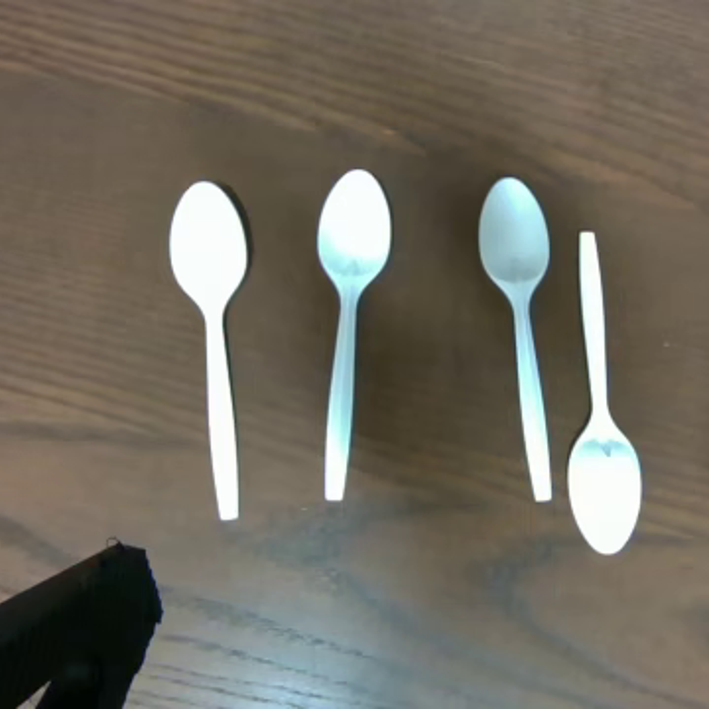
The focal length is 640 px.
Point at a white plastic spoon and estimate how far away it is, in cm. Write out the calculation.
Pixel: (207, 227)
Edge pixels: (200, 182), (237, 516)
Size in the image = √((237 − 200)² + (516 − 182)²) = 336 px
Actual size ≈ 17.1 cm
Distance = focal length × actual size ÷ size in the image = 640 × 17.1 ÷ 336 = 32.6 cm
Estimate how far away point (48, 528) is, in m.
0.292
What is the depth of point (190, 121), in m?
0.349
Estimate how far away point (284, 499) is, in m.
0.305
